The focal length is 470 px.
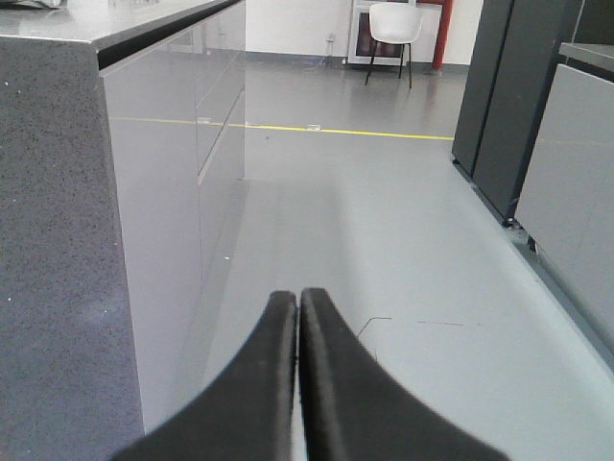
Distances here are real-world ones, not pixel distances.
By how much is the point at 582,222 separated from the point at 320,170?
55.30 inches

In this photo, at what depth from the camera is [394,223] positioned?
2179 mm

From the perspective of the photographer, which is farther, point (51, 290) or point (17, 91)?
point (51, 290)

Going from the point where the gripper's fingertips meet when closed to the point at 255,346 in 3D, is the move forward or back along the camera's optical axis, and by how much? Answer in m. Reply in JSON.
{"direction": "back", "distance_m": 0.031}

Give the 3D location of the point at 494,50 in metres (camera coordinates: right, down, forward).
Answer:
(1.006, -0.804, 2.412)

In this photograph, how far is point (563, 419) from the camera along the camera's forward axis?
1.222 meters

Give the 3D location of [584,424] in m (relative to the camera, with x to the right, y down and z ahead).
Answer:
(0.735, 0.544, 1.210)

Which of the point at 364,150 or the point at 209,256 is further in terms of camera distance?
the point at 364,150

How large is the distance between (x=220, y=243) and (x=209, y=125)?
0.656 meters

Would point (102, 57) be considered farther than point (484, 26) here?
No

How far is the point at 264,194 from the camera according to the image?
238.1 cm

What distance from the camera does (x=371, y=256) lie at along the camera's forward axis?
189.8 centimetres

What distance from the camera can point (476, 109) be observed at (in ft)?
8.587

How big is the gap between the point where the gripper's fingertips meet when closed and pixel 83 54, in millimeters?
552

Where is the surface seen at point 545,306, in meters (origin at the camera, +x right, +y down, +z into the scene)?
(0.865, 0.335, 1.653)

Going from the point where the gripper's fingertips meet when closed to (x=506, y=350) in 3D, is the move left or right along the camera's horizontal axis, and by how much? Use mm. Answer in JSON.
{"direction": "right", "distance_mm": 638}

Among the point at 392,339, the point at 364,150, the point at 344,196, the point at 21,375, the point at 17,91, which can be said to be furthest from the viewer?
the point at 364,150

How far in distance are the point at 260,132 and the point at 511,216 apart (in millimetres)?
1768

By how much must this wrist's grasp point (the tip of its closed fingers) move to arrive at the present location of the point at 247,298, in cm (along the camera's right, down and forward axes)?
(-15.9, 26.8, 148.0)

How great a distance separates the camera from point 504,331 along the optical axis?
152.5 cm

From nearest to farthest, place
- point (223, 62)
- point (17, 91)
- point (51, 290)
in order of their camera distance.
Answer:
point (17, 91)
point (51, 290)
point (223, 62)

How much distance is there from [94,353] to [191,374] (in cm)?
56.4

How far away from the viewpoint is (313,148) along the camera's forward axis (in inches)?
120.63

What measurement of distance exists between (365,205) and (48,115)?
1866mm

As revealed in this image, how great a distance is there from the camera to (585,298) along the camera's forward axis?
5.133 feet

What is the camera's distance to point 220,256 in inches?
72.06

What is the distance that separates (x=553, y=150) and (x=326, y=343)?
1978 millimetres
